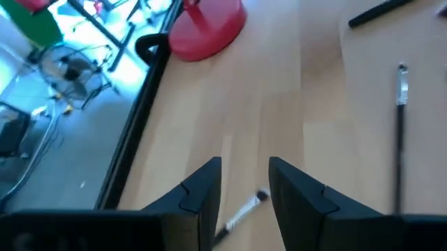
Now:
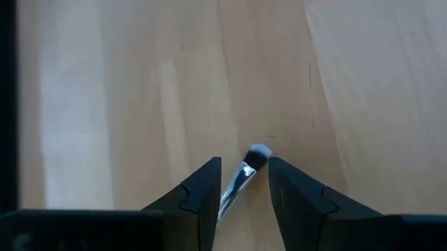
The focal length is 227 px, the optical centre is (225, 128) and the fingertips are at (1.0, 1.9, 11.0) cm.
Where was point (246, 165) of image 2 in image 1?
[256, 198]
